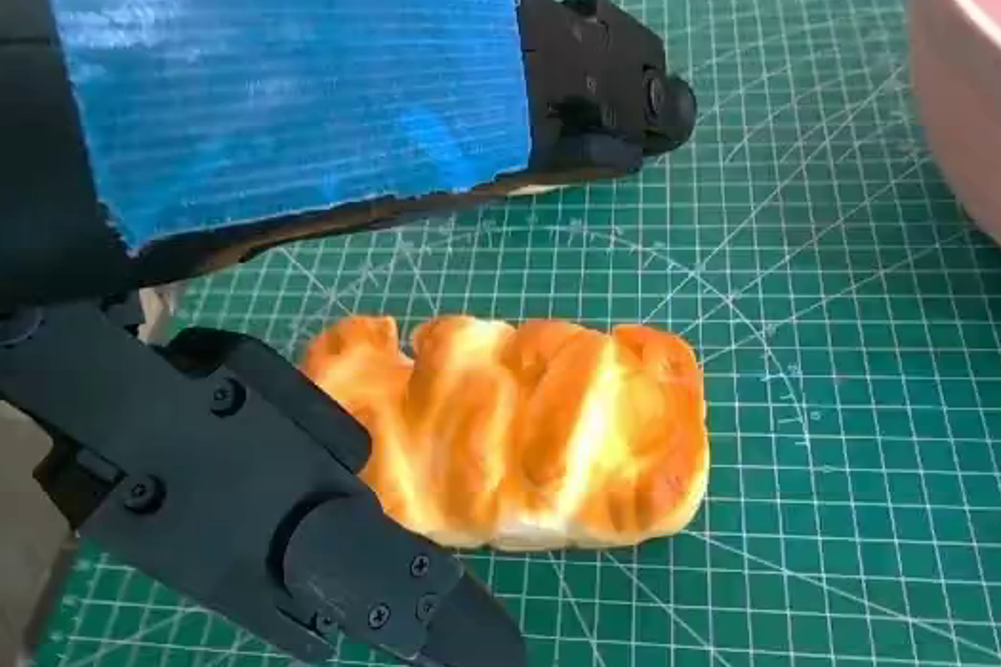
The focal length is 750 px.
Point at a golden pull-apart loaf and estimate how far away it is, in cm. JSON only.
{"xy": [538, 433], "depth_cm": 17.6}
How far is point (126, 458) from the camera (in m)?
0.074
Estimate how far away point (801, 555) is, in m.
0.194
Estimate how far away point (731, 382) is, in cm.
22.4
